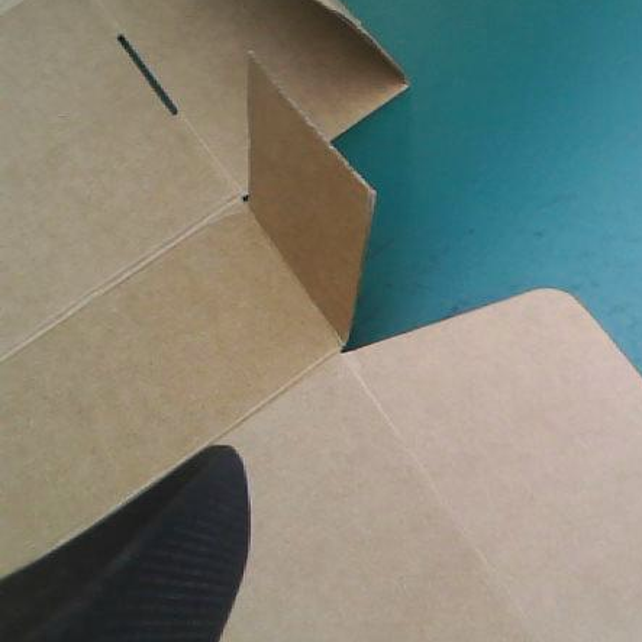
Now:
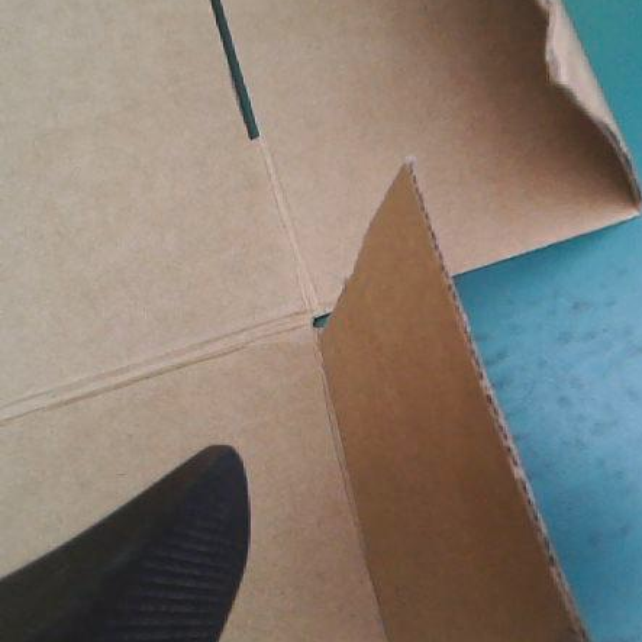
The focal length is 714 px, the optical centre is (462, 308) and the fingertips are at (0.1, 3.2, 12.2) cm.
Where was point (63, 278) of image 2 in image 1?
[89, 224]
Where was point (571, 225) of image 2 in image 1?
[372, 104]
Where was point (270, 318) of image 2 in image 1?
[217, 205]
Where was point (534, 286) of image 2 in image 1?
[364, 142]
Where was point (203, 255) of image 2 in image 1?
[167, 185]
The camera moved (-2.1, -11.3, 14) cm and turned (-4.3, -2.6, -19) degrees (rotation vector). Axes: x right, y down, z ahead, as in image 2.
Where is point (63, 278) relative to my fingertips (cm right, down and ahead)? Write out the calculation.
Match in image 1: (89, 224)
Lens distortion: small
Corrected for the turn = (89, 224) rotated by (4.3, 2.6, 19) degrees = (178, 61)
Disparity in y = 61 − 278 = -217 px
Pixels from centre = 61 − 308 = -247 px
Depth = (focal length × move down − pixels from centre × move ahead) ÷ disparity = (714 × (-11.3) − (-247) × 14) ÷ (-217) = (-8068.2 − (-3458)) ÷ (-217) = -4610.2 ÷ (-217) = 21.2 cm
Right of the camera = (x − centre x) × depth ÷ focal length = (63 − 462) × 21.2 ÷ 714 = -11.8 cm
Down from the camera = (y − centre y) × depth ÷ focal length = (278 − 308) × 21.2 ÷ 714 = -0.9 cm
Offset = (right, down, depth) − fingertips = (-11.8, -0.9, 21.2) − (0.1, 3.2, 12.2) = (-11.9, -4.1, 9.0) cm
Would the fingertips close on that exact spot? no
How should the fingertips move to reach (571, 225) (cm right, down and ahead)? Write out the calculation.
Match in image 1: (372, 104)
Lens distortion: small
Corrected for the turn = (372, 104) rotated by (4.3, 2.6, 19) degrees = (484, 33)
Disparity in y = 33 − 225 = -192 px
Pixels from centre = 33 − 308 = -275 px
Depth = (focal length × move down − pixels from centre × move ahead) ÷ disparity = (714 × (-11.3) − (-275) × 14) ÷ (-192) = (-8068.2 − (-3850)) ÷ (-192) = -4218.2 ÷ (-192) = 22.0 cm
Right of the camera = (x − centre x) × depth ÷ focal length = (571 − 462) × 22.0 ÷ 714 = 3.4 cm
Down from the camera = (y − centre y) × depth ÷ focal length = (225 − 308) × 22.0 ÷ 714 = -2.6 cm
Offset = (right, down, depth) − fingertips = (3.4, -2.6, 22.0) − (0.1, 3.2, 12.2) = (3.3, -5.8, 9.8) cm
Would the fingertips close on that exact spot? no
